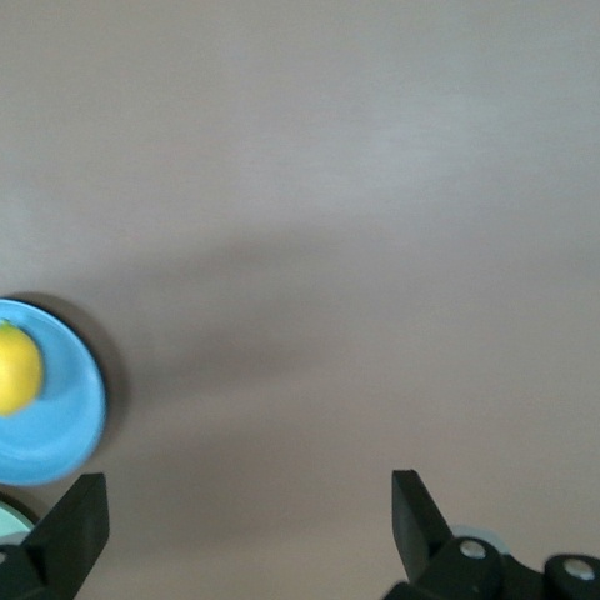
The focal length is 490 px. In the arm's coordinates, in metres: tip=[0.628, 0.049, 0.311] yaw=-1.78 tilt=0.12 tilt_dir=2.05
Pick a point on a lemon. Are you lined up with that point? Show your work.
Lemon: at (1, 369)
Going straight down, the gripper lands at: (298, 302)
Offset right in the picture ≈ -0.265 m
Offset up in the picture ≈ -0.050 m
Picture right, in the arm's axes = (cos(yaw), sin(yaw)) = (cos(-1.78), sin(-1.78)) = (-0.208, -0.978)
Picture up, in the arm's axes = (-sin(yaw), cos(yaw)) = (0.978, -0.208)
Move = offset right * picture right + offset up * picture up = -0.265 * (-0.208, -0.978) + (-0.050) * (0.978, -0.208) = (0.006, 0.270) m
Target = tip + move = (0.628, 0.049) + (0.006, 0.270) = (0.634, 0.319) m
Distance to move = sqrt(0.006^2 + 0.270^2) = 0.270 m
Lined up (within 0.02 m)? 0.270 >= 0.02, so no
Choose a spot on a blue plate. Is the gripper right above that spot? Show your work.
Blue plate: at (63, 438)
Going straight down, the gripper lands at: (298, 302)
Offset right in the picture ≈ -0.247 m
Offset up in the picture ≈ -0.143 m
Picture right, in the arm's axes = (cos(yaw), sin(yaw)) = (cos(-1.78), sin(-1.78)) = (-0.208, -0.978)
Picture up, in the arm's axes = (-sin(yaw), cos(yaw)) = (0.978, -0.208)
Move = offset right * picture right + offset up * picture up = -0.247 * (-0.208, -0.978) + (-0.143) * (0.978, -0.208) = (-0.088, 0.271) m
Target = tip + move = (0.628, 0.049) + (-0.088, 0.271) = (0.540, 0.320) m
Distance to move = sqrt((-0.088)^2 + 0.271^2) = 0.285 m
Lined up (within 0.02 m)? 0.285 >= 0.02, so no
